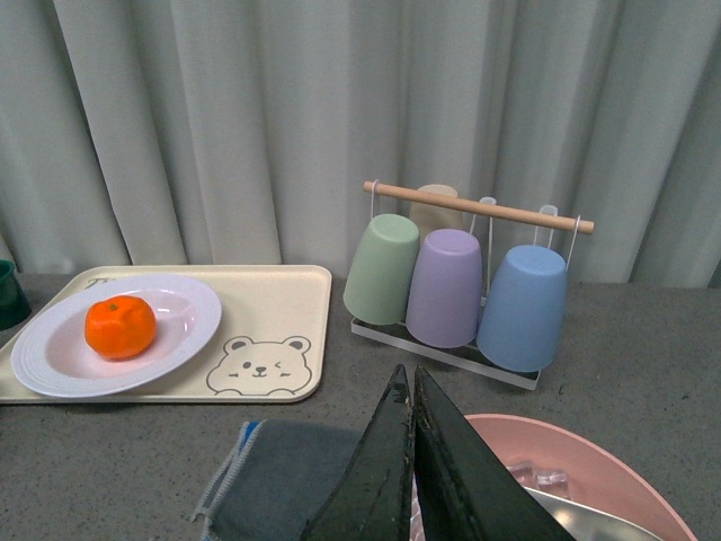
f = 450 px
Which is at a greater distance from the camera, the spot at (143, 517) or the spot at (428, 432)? spot at (143, 517)
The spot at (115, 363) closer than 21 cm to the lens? No
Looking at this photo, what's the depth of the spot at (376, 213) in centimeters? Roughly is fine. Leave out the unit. 59
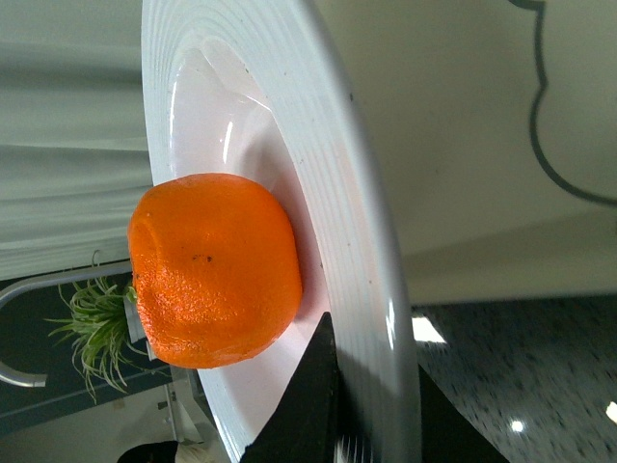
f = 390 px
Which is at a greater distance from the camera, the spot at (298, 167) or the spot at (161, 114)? spot at (161, 114)
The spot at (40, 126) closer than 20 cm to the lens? No
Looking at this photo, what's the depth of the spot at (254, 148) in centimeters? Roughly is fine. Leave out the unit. 17
